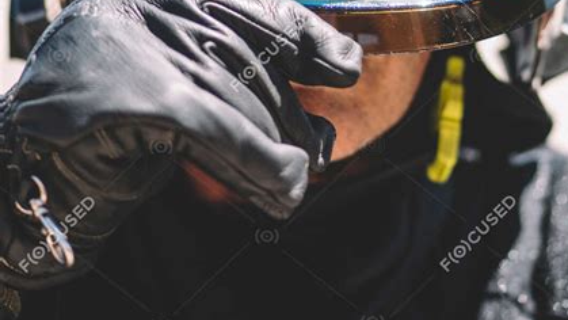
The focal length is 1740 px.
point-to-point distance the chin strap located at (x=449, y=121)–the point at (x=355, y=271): 9.5 cm
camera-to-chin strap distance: 88.6 cm
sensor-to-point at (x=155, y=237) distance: 83.9 cm
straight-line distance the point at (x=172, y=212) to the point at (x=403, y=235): 11.5 cm
